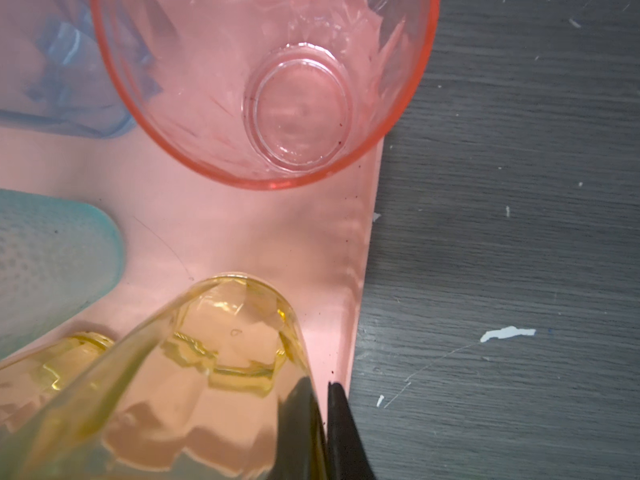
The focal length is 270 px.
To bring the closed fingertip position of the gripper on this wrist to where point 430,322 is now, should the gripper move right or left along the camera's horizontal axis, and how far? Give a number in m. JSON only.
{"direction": "right", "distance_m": 0.068}

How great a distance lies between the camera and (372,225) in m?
0.159

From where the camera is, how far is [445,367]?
0.551 feet

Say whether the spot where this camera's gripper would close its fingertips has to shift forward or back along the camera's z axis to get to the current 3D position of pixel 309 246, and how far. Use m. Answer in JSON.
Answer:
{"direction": "forward", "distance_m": 0.068}

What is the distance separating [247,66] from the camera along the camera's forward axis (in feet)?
0.494

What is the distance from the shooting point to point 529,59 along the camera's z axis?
14.3cm

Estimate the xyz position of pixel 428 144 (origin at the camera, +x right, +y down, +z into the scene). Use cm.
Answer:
(6.2, -5.1, 15.2)

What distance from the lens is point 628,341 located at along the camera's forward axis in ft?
0.521

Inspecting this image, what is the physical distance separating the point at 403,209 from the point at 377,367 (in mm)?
95

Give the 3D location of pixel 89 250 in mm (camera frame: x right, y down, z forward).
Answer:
(-120, 5, 142)

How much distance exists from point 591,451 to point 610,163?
170mm

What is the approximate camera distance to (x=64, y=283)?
0.128 m

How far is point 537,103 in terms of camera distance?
0.478 ft

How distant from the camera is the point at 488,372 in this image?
0.167 metres

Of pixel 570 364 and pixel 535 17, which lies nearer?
pixel 535 17

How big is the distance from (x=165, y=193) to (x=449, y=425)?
0.227m

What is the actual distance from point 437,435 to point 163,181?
0.230 metres

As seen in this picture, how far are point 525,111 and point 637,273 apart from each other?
11.2 cm

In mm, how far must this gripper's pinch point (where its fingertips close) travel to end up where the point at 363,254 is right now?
80

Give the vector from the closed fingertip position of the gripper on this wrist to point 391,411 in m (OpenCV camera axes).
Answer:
(0.046, 0.054, 0.080)

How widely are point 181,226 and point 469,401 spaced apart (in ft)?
0.687

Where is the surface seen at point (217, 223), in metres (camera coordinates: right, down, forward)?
(-0.062, -0.009, 0.164)

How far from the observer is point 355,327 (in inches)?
6.32
